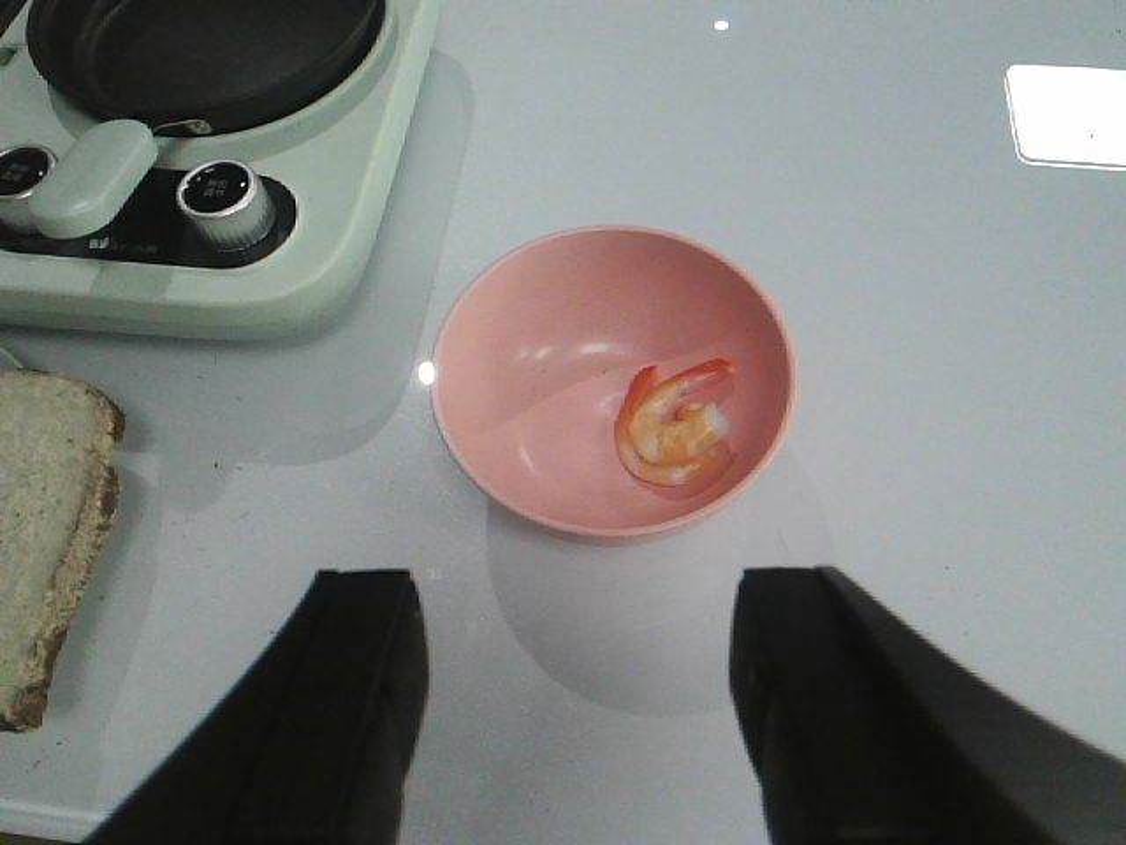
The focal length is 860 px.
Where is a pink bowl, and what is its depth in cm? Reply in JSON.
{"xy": [530, 300], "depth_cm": 35.8}
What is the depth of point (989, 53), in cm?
48.1
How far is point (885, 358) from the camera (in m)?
0.384
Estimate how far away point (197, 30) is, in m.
0.432
